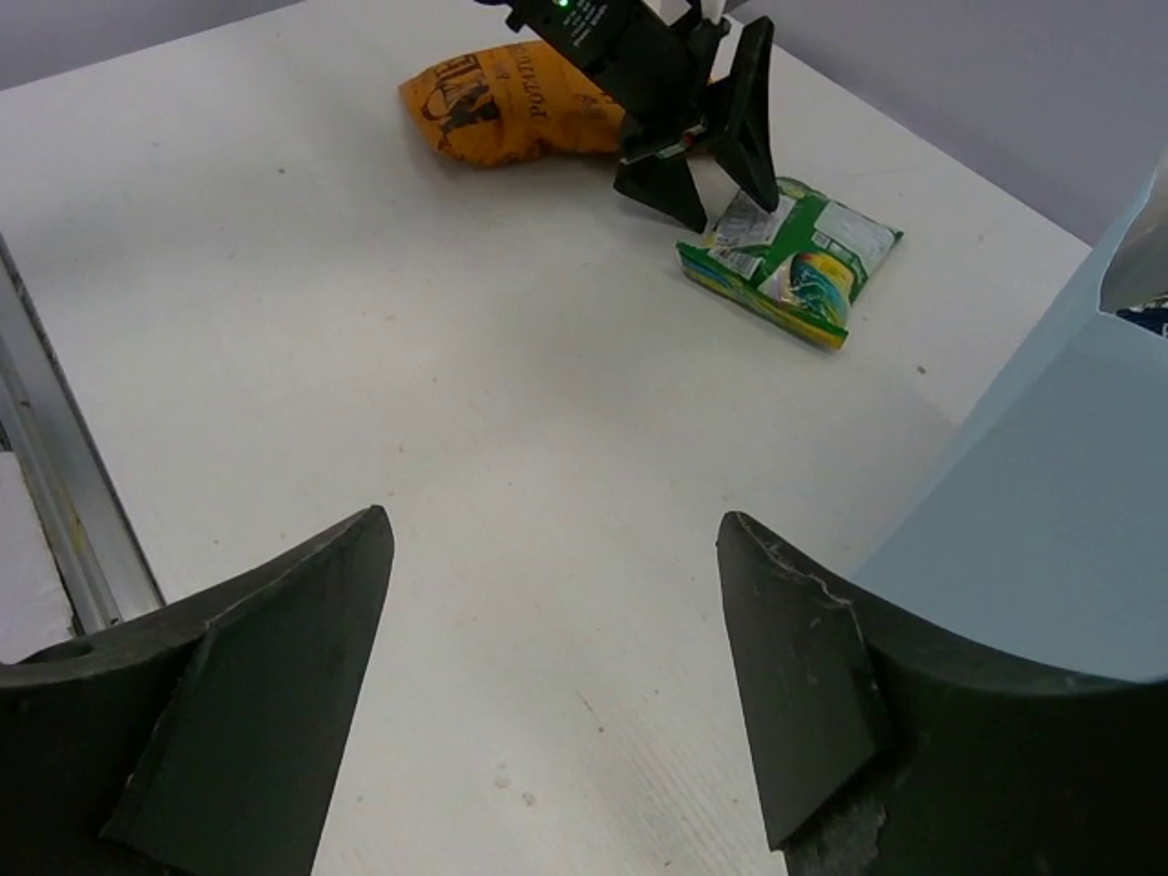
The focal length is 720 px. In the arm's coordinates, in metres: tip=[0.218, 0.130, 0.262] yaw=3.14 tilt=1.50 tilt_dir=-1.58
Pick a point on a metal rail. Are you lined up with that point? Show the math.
Metal rail: pixel (55, 493)
Spot straight below the gripper: (553, 767)
Error right in the picture ~ -0.309 m
Error up in the picture ~ 0.151 m
Picture right, in the arm's axes = (cos(yaw), sin(yaw)) = (cos(3.14), sin(3.14)) = (-1.000, 0.002)
Picture up, in the arm's axes = (-sin(yaw), cos(yaw)) = (-0.002, -1.000)
Move = error right * picture right + error up * picture up = -0.309 * (-1.000, 0.002) + 0.151 * (-0.002, -1.000) = (0.309, -0.152) m
Goal = tip + move = (0.218, 0.130) + (0.309, -0.152) = (0.527, -0.022) m
Distance to move = sqrt(0.309**2 + (-0.152)**2) = 0.344 m
Lined up (within 0.02 m)? 0.344 >= 0.02, so no
